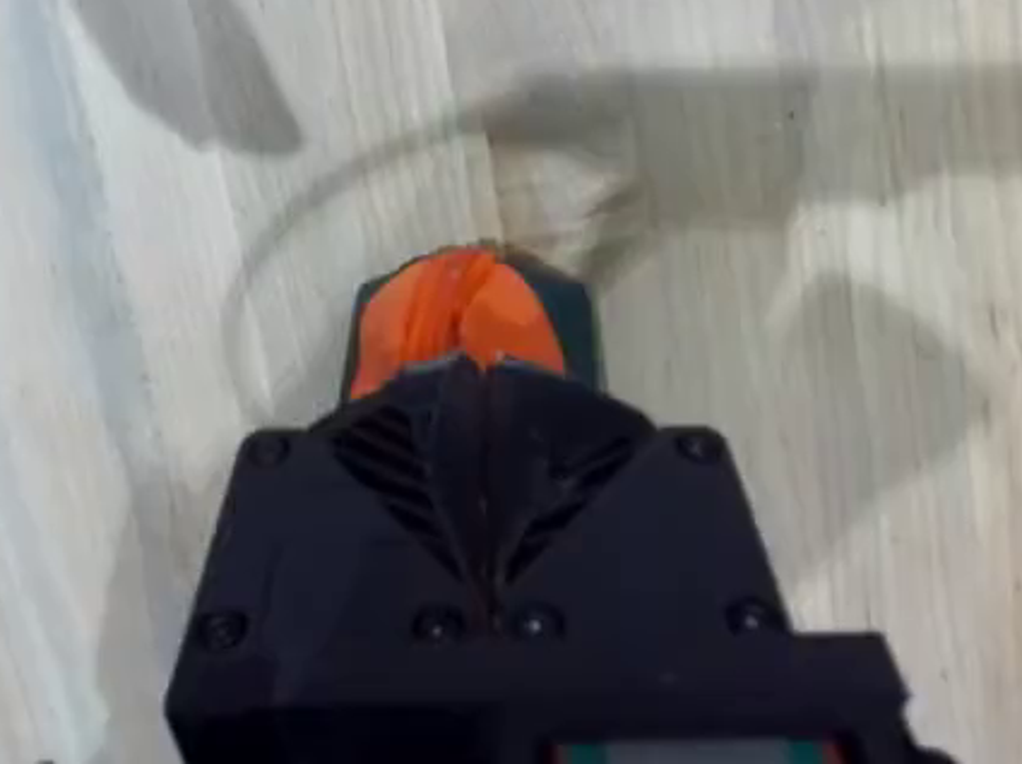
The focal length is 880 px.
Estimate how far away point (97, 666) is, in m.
0.350
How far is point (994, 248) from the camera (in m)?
0.265
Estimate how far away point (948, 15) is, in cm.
25.4
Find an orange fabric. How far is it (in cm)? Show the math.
Location: (458, 306)
Opposite edges: (358, 329), (539, 306)
Size in pixels = sqrt((539 - 358)^2 + (329 - 306)^2) = 182 px
True size: about 4.6 cm
Depth = focal length * true size / size in pixels = 880 * 4.6 / 182 = 22.2 cm
